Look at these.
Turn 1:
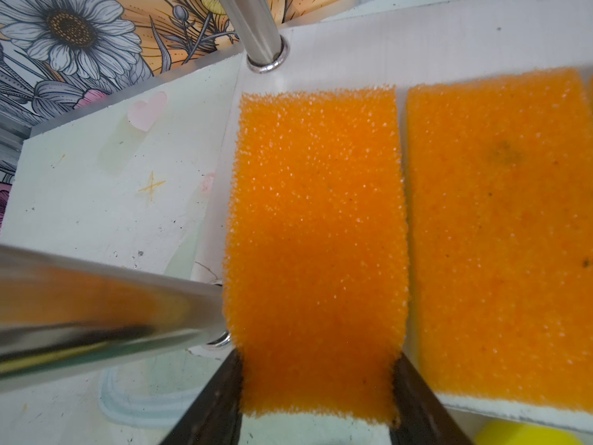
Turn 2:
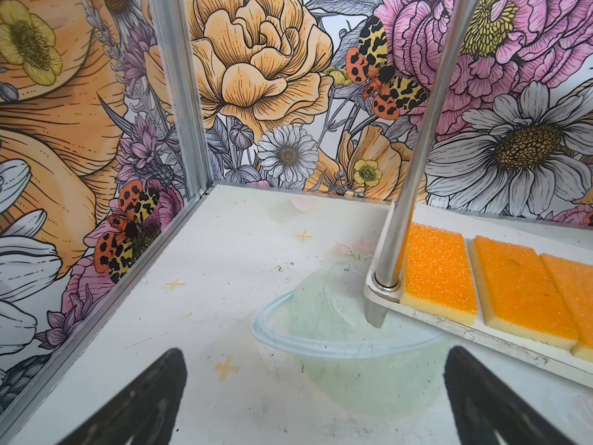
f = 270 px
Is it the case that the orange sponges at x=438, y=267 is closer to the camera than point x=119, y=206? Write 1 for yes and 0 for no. 1
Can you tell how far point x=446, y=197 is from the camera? About 21.3in
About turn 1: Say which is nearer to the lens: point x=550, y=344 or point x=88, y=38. Point x=550, y=344
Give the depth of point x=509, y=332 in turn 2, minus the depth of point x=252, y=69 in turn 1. 2.3in
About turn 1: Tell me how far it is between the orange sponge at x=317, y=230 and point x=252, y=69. About 5.3in
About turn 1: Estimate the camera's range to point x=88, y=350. About 3.1in
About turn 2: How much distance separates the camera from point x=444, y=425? About 9.6in
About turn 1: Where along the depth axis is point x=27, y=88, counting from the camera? About 14.1in
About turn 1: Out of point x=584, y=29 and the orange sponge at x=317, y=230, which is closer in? The orange sponge at x=317, y=230
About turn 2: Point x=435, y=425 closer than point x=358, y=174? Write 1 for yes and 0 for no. 1
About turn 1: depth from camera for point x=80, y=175 About 12.3in
